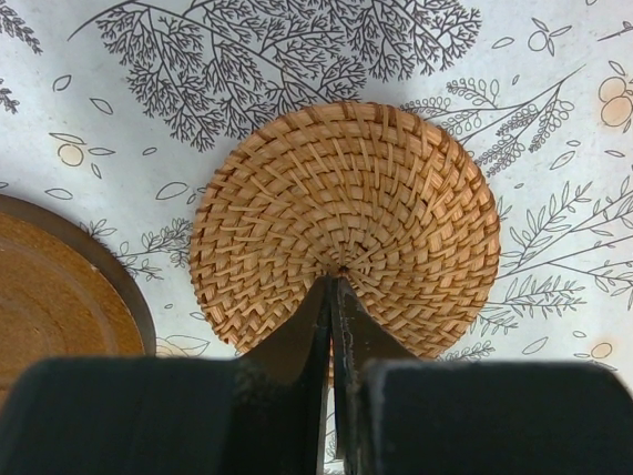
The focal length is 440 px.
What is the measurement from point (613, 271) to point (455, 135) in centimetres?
8.4

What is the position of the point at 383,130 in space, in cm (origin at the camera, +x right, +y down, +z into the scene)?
(2.0, -3.3, 13.1)

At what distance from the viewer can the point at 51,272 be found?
142 mm

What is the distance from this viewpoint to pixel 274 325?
158 mm

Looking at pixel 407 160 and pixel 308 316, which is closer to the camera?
pixel 308 316

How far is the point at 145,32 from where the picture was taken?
125mm

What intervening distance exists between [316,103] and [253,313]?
0.075 meters

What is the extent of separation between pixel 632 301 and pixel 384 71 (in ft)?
0.435

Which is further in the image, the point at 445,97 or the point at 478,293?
the point at 478,293

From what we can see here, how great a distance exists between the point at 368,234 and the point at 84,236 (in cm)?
9.4

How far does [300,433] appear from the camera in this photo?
0.173ft

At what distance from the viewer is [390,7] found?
123 millimetres

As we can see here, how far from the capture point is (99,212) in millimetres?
145

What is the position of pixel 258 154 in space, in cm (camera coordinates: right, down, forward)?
(-1.8, -2.5, 13.5)

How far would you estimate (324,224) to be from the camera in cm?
14.3

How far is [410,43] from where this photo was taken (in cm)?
12.7

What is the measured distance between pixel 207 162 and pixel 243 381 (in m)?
0.115

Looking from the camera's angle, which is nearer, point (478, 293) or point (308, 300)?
point (308, 300)

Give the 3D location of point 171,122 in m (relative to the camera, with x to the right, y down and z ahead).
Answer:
(-0.044, -0.035, 0.134)

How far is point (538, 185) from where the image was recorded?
145 millimetres

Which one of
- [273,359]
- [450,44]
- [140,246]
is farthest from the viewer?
[140,246]

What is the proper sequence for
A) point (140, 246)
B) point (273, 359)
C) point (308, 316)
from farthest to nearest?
point (140, 246), point (308, 316), point (273, 359)

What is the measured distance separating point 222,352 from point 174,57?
105 mm
